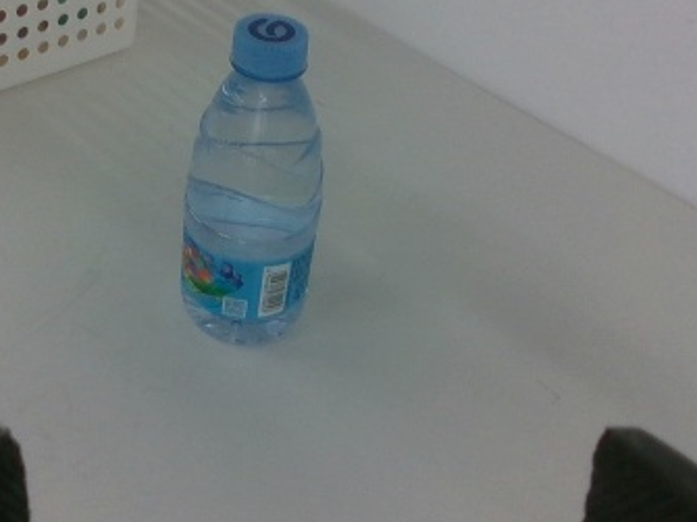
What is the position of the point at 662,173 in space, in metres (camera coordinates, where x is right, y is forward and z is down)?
(0.208, 0.649, -0.058)

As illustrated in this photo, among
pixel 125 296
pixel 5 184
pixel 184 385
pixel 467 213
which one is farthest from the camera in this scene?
pixel 467 213

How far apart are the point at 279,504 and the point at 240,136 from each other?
16.0 centimetres

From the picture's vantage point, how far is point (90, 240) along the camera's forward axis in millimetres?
513

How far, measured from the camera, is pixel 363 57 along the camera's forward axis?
720 mm

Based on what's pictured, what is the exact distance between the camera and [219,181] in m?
0.402

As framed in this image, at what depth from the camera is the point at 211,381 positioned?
0.455 meters

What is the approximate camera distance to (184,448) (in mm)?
423

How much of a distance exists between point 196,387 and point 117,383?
3.8cm

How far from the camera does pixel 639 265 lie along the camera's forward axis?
1.922ft

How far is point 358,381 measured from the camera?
0.475 m

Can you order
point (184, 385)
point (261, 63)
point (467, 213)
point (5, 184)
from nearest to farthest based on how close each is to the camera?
point (261, 63) < point (184, 385) < point (5, 184) < point (467, 213)

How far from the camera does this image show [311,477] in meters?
0.426

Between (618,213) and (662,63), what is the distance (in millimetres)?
98

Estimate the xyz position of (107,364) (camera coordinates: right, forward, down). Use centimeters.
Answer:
(-11.7, 45.0, 5.1)

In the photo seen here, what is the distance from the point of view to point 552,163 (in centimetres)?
65.3

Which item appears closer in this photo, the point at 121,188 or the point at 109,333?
the point at 109,333

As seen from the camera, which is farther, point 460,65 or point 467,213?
point 460,65

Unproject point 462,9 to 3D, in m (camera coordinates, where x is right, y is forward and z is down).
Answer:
(0.084, 0.701, -0.185)

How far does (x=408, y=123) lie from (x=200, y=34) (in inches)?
6.90

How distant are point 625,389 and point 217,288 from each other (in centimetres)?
22.1

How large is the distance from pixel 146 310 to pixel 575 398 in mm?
224

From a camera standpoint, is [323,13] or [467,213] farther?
[323,13]
